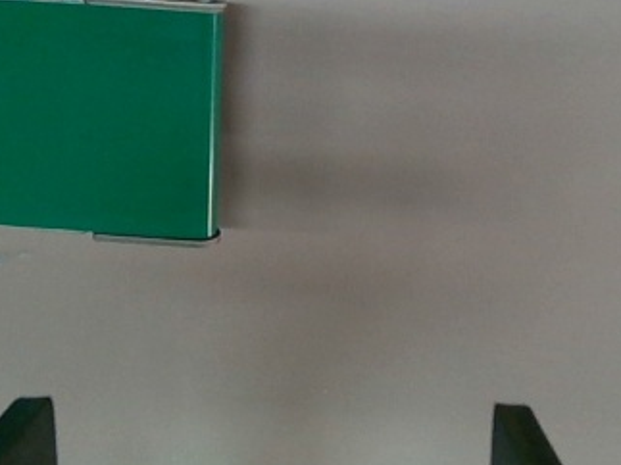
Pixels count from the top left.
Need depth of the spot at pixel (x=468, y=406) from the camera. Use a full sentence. From the lens, the spot at pixel (x=468, y=406) is about 63.7 centimeters away.
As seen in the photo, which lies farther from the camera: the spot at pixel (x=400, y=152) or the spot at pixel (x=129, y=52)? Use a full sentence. From the camera's viewpoint, the farther of the spot at pixel (x=400, y=152) and the spot at pixel (x=129, y=52) is the spot at pixel (x=400, y=152).
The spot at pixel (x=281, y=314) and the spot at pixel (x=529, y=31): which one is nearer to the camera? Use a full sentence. Out of the spot at pixel (x=281, y=314) and the spot at pixel (x=529, y=31), closest to the camera is the spot at pixel (x=529, y=31).
